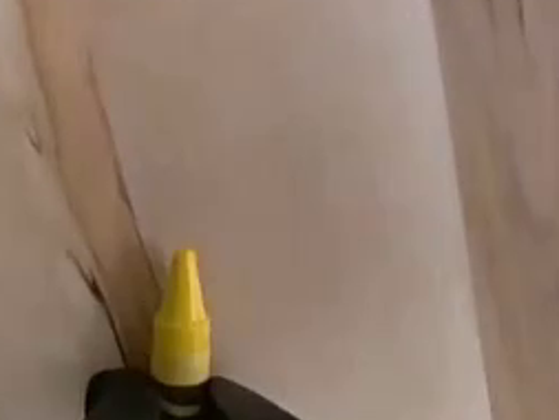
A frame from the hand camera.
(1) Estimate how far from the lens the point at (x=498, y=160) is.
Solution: I'd estimate 0.103 meters.
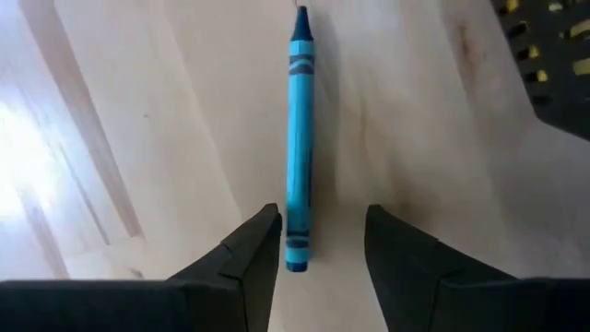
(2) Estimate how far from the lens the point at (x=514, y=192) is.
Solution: I'd estimate 0.095 meters.
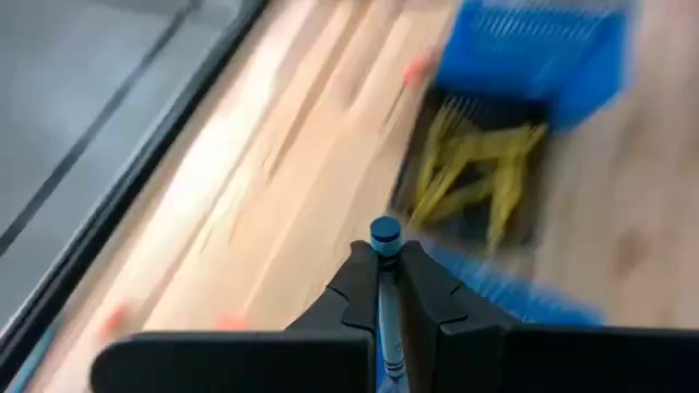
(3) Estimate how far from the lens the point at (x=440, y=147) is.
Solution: I'd estimate 0.354 meters.
